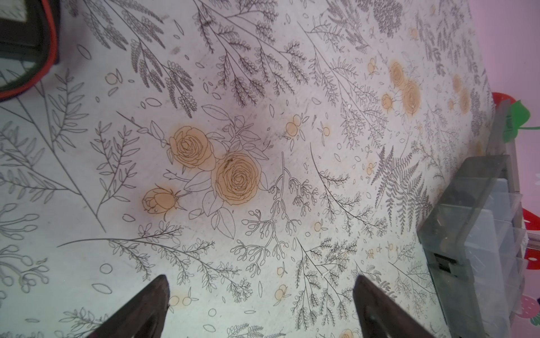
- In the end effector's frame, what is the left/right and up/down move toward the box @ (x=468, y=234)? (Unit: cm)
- 26.0 centimetres to the right, then 7.8 centimetres down
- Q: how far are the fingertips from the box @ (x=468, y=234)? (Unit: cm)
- 29.6 centimetres
